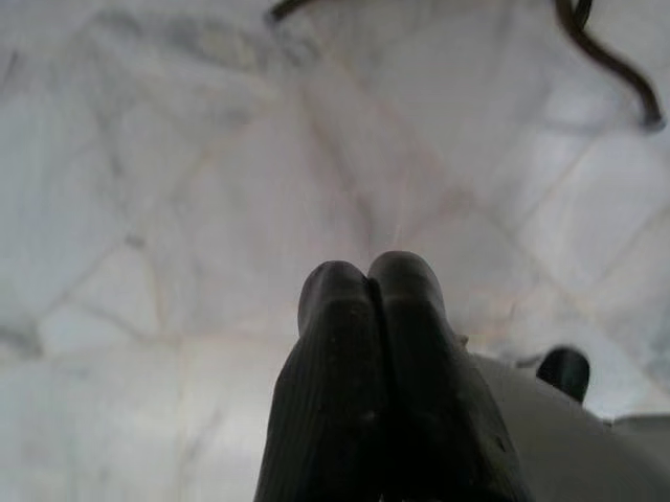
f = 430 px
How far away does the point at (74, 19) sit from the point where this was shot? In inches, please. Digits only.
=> 31.9
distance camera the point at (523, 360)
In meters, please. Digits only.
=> 0.635
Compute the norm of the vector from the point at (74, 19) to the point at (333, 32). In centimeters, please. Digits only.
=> 51.8
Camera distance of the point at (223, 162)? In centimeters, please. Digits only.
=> 68.3
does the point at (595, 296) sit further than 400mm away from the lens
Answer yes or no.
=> Yes.
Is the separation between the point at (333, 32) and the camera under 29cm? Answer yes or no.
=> No.
